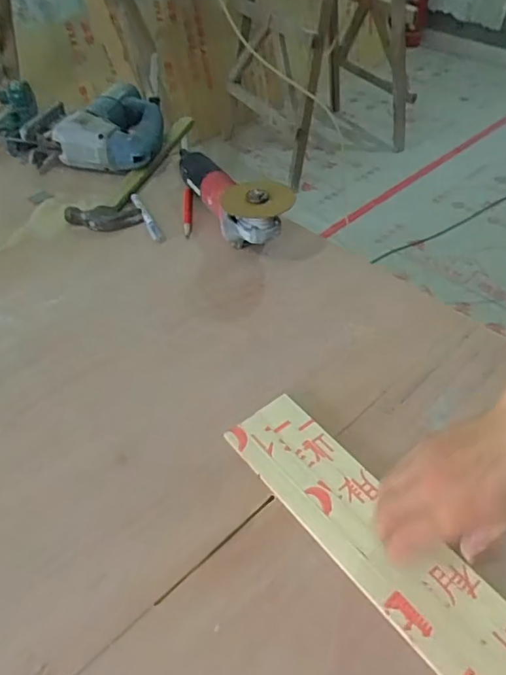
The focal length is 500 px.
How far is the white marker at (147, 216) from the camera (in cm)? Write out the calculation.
Edges: (133, 194), (161, 242)
Real span across the line of sight: about 8.3 cm
Span in the image = sqrt((161 - 133)^2 + (242 - 194)^2) = 56 px
Distance from the camera = focal length * real span / span in the image = 500 * 8.3 / 56 = 74.1 cm
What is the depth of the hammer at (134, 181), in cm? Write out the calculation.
Edges: (65, 220), (193, 120)
Real span across the line of sight: about 27.2 cm
Span in the image = sqrt((193 - 65)^2 + (220 - 120)^2) = 162 px
Distance from the camera = focal length * real span / span in the image = 500 * 27.2 / 162 = 84.0 cm
